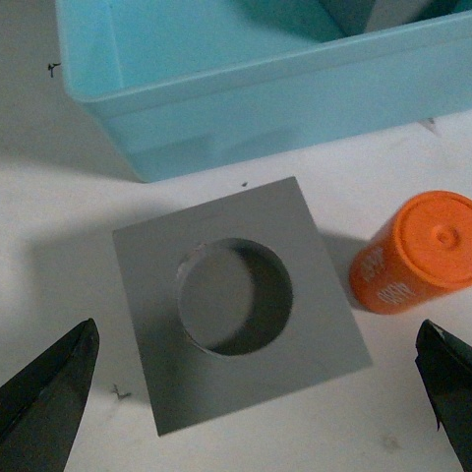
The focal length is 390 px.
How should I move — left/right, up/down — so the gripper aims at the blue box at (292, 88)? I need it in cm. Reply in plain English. Jog 3.2 centimetres to the right and 3.7 centimetres up.
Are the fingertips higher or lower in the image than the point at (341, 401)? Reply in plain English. In the image, the fingertips appear higher than the point at (341, 401).
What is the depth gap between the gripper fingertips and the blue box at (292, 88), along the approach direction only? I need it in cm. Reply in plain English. About 13.4 centimetres, forward only.
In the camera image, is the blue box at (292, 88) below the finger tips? No.
